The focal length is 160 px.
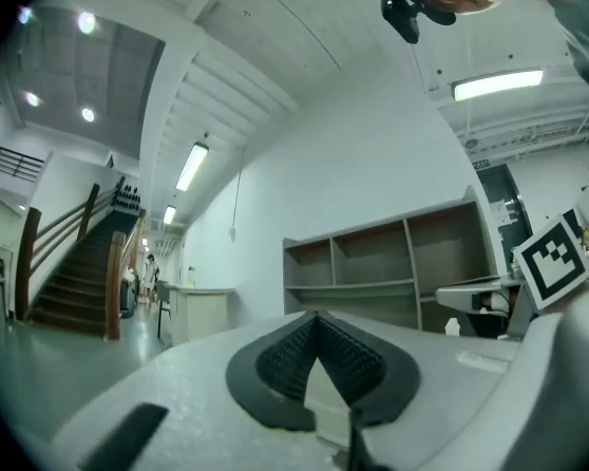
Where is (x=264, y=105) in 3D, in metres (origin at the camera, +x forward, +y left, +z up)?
(1.451, 0.358, 1.426)

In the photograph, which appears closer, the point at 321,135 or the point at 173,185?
the point at 321,135

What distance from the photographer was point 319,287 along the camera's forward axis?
65.9cm

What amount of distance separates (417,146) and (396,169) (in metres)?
0.16

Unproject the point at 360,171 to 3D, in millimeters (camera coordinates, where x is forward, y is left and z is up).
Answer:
(767, -347, 343)

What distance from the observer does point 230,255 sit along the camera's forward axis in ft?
5.33

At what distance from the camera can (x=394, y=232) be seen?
0.59m

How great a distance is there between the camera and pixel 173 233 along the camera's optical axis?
13.935 feet

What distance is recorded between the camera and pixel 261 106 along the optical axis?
4.789ft

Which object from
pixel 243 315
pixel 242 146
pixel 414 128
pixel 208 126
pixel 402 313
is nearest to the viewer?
pixel 402 313

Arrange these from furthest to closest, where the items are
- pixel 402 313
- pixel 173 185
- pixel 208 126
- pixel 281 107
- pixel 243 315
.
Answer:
pixel 173 185 → pixel 208 126 → pixel 281 107 → pixel 243 315 → pixel 402 313

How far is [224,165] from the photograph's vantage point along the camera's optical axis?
2.33 m

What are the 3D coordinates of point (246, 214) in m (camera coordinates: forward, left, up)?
(1.531, 0.472, 0.201)

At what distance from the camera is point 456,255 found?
406 millimetres

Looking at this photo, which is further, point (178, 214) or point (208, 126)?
point (178, 214)

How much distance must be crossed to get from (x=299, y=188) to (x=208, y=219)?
1992 millimetres

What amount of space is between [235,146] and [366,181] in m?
1.98

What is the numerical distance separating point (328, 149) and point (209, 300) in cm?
126.1

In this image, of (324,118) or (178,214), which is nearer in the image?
(324,118)

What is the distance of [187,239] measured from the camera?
3.55m

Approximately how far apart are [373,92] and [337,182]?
0.72 metres

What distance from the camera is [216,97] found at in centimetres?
130.0

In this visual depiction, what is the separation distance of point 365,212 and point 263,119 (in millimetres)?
1719
